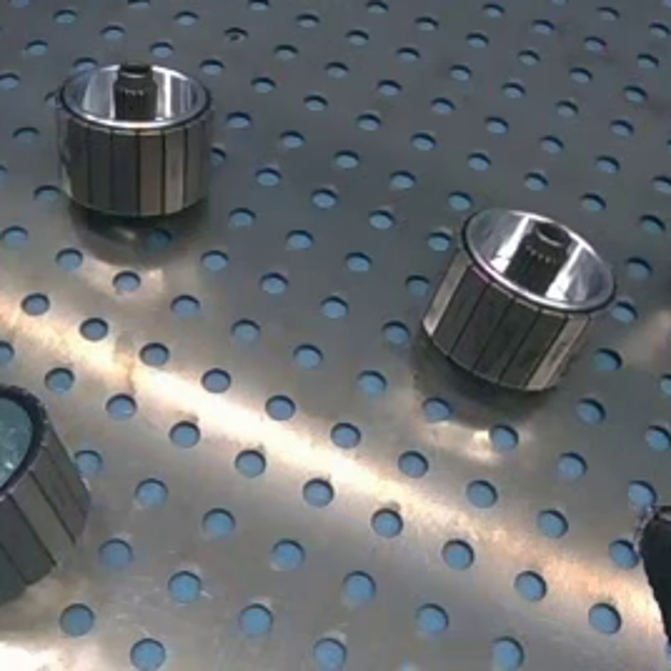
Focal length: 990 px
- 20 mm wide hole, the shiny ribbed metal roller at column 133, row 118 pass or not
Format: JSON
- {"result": false}
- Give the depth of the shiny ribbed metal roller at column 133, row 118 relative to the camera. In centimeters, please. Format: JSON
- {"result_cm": 24.7}
